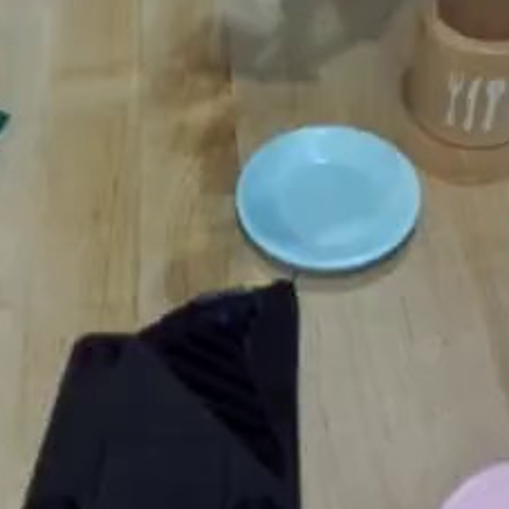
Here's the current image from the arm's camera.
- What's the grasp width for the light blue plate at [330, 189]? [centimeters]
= 7.9
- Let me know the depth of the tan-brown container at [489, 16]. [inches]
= 14.7
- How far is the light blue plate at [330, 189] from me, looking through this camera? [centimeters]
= 36.3
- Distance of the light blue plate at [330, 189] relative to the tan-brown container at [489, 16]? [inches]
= 4.3
